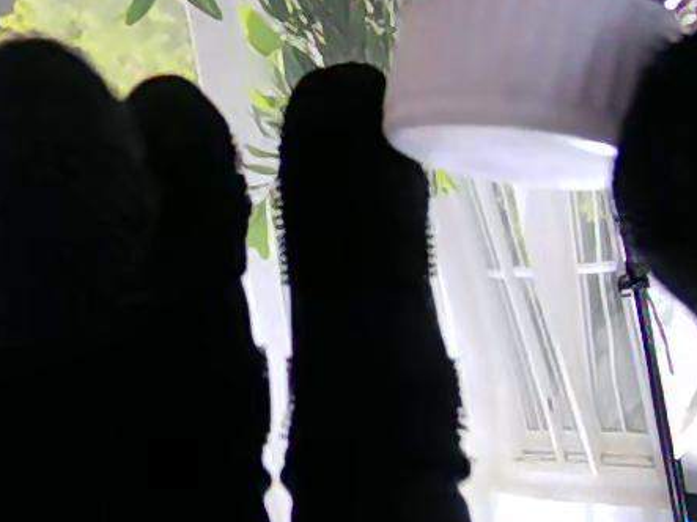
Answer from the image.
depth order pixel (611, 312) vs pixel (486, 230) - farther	pixel (611, 312)
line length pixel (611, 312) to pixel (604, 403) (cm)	12.0
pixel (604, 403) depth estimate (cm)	124.3
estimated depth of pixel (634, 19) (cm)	9.0
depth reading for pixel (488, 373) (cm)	99.2
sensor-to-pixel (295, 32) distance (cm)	73.4
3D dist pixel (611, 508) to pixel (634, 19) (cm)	123.8
